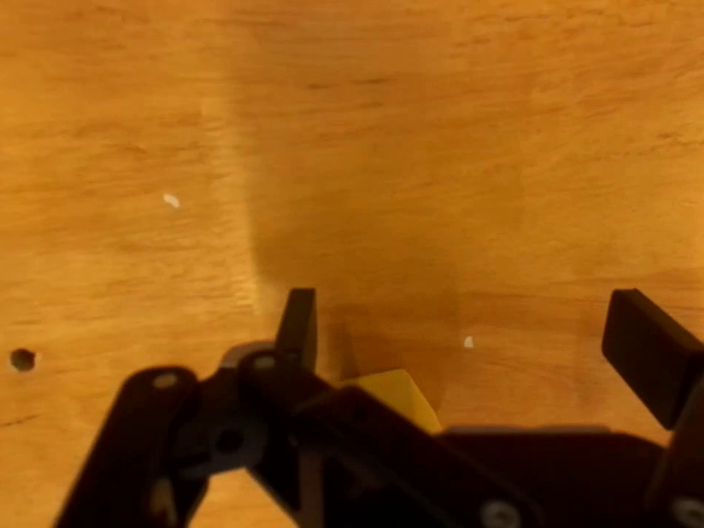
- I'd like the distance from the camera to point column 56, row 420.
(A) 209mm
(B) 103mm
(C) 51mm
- (A) 209mm
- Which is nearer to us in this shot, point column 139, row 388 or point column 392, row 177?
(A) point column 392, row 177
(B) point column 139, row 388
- (B) point column 139, row 388
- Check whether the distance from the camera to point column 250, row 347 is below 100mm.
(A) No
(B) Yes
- (A) No
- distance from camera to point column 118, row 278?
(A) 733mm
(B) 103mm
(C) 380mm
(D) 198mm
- (D) 198mm
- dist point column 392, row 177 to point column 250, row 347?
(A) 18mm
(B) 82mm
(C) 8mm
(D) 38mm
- (B) 82mm
